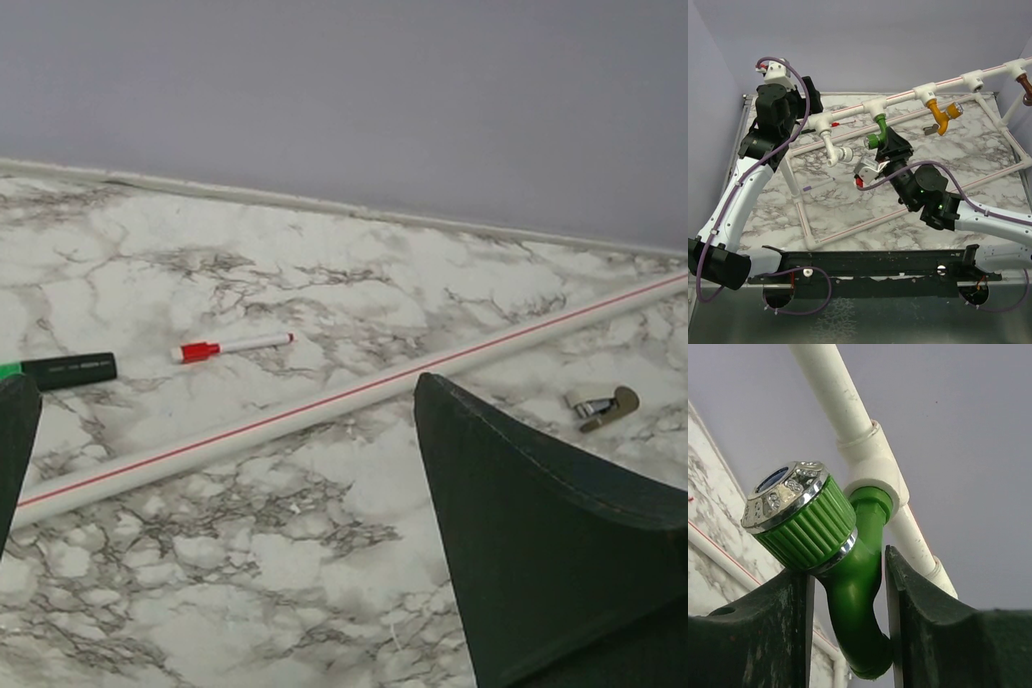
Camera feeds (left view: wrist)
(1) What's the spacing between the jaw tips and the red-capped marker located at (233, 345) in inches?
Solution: 16.1 in
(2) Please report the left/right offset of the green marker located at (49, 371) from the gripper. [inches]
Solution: 6.1 in to the left
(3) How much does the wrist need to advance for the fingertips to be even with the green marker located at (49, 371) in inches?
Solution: 7.9 in
